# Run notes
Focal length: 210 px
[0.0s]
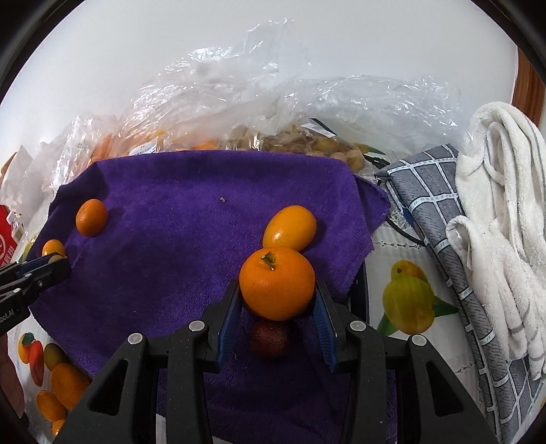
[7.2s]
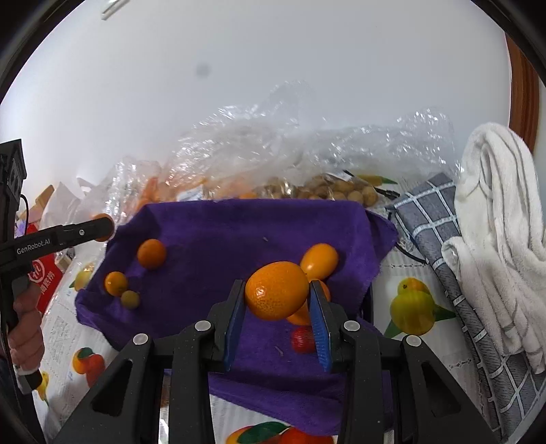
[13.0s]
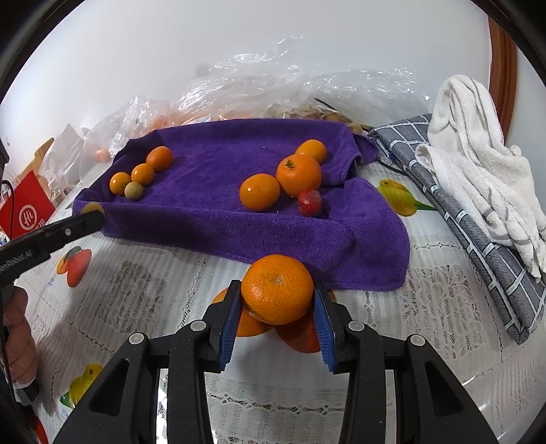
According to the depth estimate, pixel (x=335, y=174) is 194 millimetres from the camera.
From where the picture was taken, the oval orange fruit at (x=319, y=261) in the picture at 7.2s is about 187 millimetres away.
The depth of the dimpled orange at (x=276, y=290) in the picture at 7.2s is 104 millimetres.
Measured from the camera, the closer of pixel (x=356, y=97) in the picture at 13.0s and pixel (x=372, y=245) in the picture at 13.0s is pixel (x=372, y=245) in the picture at 13.0s.
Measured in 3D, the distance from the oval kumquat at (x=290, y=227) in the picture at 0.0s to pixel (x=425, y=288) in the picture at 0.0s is 121 millimetres.
